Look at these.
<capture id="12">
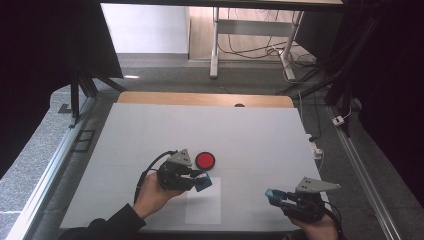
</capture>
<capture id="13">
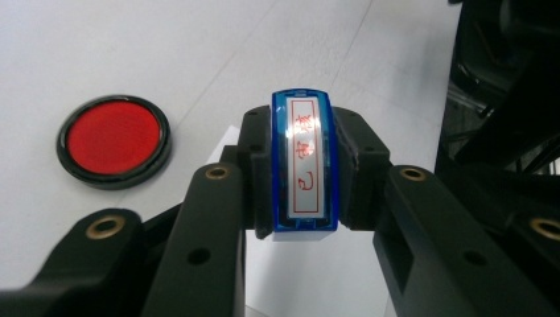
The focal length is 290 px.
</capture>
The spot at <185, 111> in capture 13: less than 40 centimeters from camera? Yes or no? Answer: yes
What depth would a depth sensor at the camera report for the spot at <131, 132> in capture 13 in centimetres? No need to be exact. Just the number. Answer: 19
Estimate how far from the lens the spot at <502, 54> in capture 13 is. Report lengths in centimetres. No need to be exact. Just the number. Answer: 74
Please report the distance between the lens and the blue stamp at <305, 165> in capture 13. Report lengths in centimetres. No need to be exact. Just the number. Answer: 8
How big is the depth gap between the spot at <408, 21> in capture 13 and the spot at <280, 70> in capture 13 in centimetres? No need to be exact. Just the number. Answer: 7
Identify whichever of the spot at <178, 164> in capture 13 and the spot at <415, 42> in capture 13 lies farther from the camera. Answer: spot at <415, 42> in capture 13
